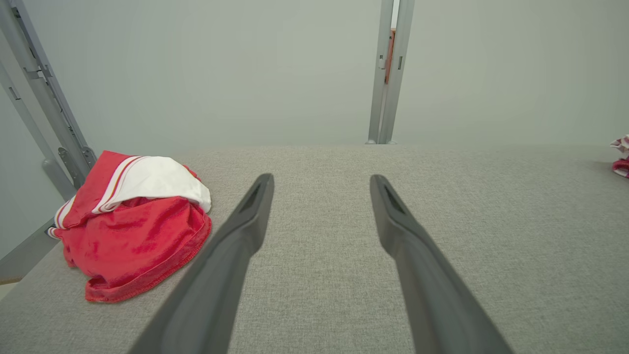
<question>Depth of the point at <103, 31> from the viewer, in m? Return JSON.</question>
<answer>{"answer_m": 0.640}</answer>
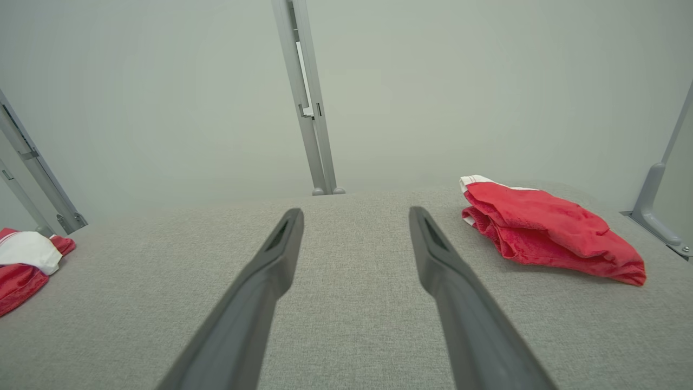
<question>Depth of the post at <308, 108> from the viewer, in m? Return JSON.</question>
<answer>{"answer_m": 0.749}</answer>
